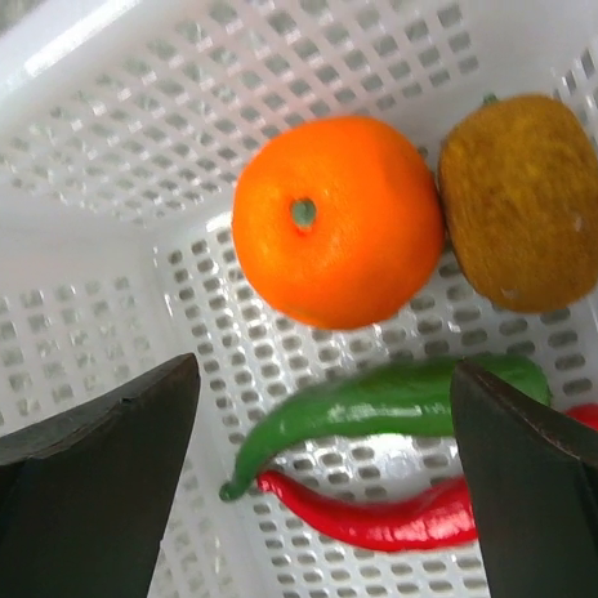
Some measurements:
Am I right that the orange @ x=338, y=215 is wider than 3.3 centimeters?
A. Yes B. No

A

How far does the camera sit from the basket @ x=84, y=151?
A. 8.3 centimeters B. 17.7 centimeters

B

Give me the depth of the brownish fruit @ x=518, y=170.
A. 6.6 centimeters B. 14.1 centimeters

B

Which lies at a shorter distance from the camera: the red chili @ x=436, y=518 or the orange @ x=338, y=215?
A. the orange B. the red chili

A

